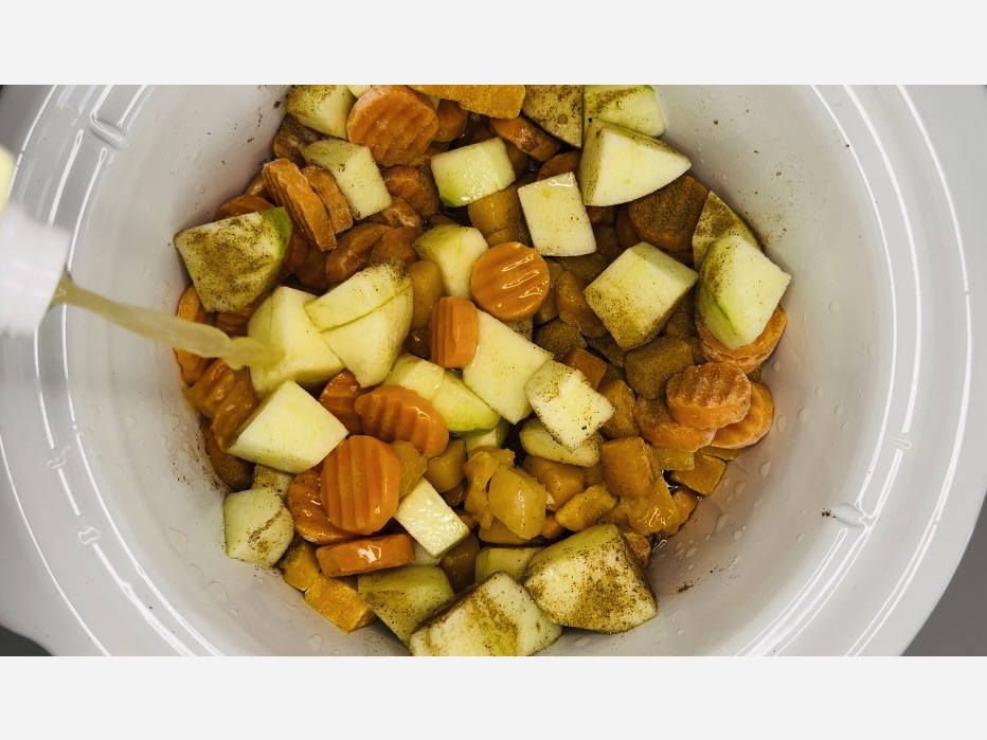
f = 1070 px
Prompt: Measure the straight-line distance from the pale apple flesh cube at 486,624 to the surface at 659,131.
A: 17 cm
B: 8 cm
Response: A

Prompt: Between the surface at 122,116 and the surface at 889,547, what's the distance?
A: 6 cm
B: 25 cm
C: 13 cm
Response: B

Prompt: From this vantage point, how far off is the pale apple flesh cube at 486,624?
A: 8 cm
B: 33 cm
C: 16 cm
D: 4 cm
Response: B

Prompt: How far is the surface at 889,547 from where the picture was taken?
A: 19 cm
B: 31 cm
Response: B

